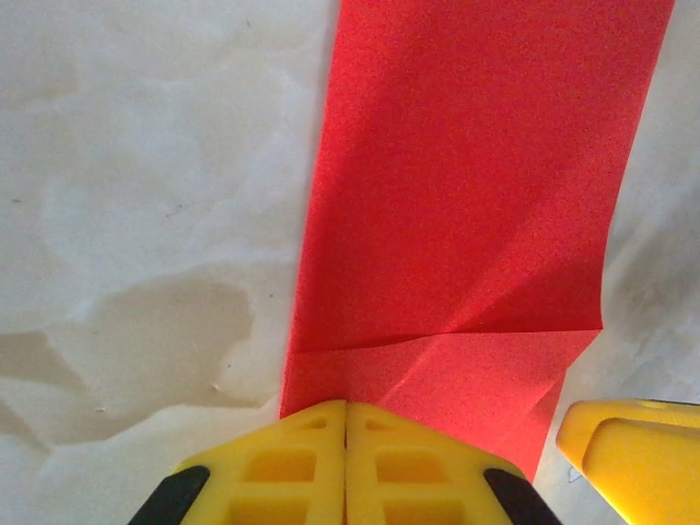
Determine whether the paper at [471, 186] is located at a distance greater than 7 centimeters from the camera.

yes

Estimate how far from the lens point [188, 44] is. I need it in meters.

approximately 0.06 meters

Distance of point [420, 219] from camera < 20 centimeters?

yes

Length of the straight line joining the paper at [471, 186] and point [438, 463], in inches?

approximately 2 inches

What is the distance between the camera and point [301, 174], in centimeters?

approximately 8 centimeters

